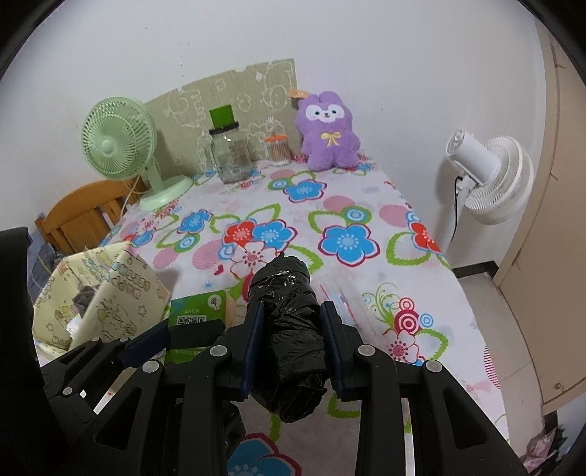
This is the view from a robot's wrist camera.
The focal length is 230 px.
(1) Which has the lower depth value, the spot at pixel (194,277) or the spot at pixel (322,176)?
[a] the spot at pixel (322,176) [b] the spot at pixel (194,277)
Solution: [b] the spot at pixel (194,277)
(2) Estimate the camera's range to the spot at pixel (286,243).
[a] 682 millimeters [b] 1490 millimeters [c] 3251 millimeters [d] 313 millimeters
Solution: [d] 313 millimeters
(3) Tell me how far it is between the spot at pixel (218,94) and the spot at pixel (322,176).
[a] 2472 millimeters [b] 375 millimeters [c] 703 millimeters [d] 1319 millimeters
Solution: [b] 375 millimeters
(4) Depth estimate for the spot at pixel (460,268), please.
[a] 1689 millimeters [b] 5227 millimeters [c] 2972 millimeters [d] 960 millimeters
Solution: [d] 960 millimeters
